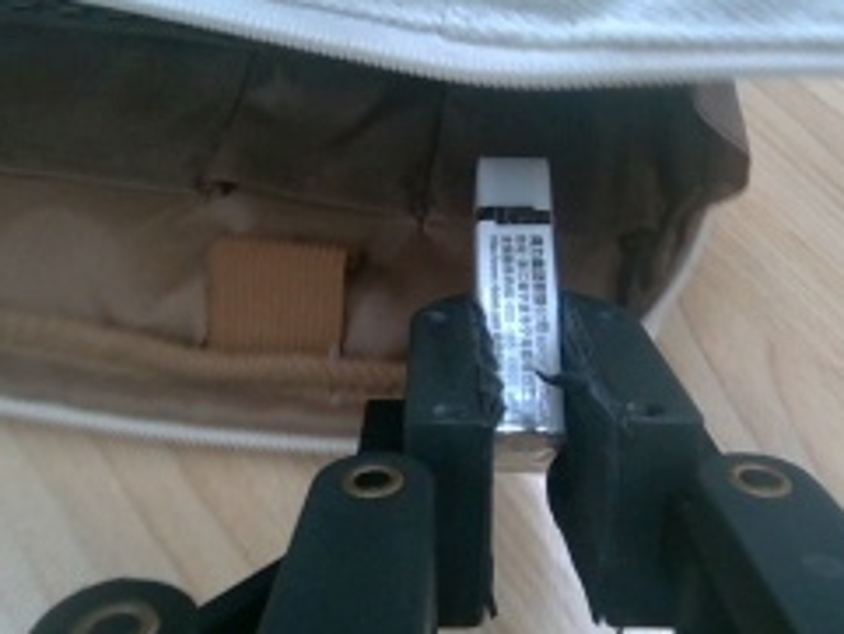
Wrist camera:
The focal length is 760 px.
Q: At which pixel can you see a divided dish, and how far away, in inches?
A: Not in frame.
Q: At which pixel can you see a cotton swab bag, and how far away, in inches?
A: Not in this picture.
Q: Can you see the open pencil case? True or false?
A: True.
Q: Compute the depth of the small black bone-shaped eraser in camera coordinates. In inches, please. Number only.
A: Can't see any small black bone-shaped eraser.
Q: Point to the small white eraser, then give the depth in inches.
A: (x=516, y=288), 3.8 in
